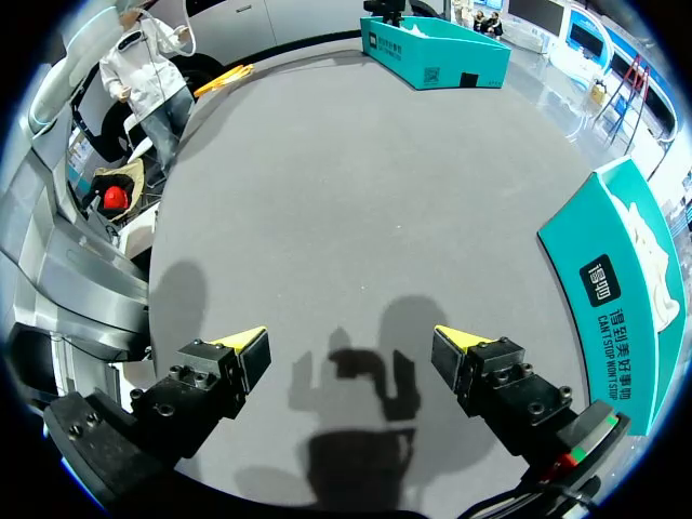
Measured from the camera, the point at column 544, row 216 sits behind the point at column 430, row 421 by eight centimetres.
The point at column 430, row 421 and the point at column 275, row 293 are twenty-three centimetres apart.
In this image, the point at column 319, row 176 is behind the point at column 275, row 293 by roughly seven centimetres.
